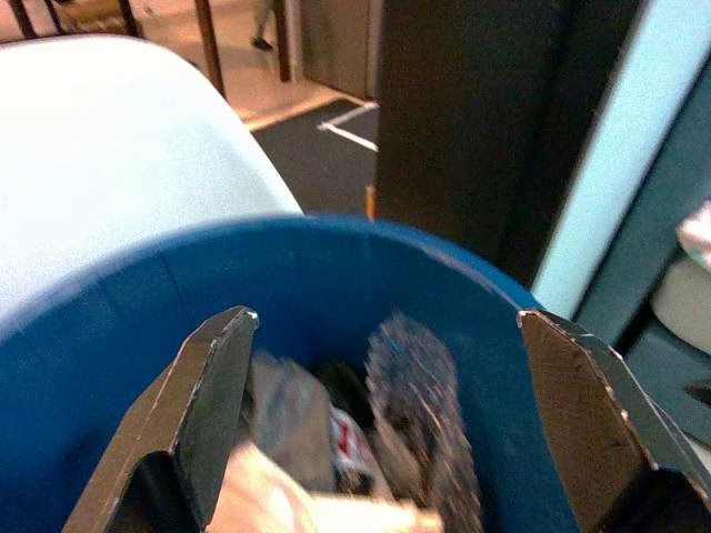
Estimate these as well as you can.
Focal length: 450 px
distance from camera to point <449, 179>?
Around 16.7 inches.
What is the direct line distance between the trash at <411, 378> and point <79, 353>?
Around 7.5 inches.
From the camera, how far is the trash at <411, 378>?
Around 11.0 inches.
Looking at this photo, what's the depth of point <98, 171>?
Around 12.5 inches.
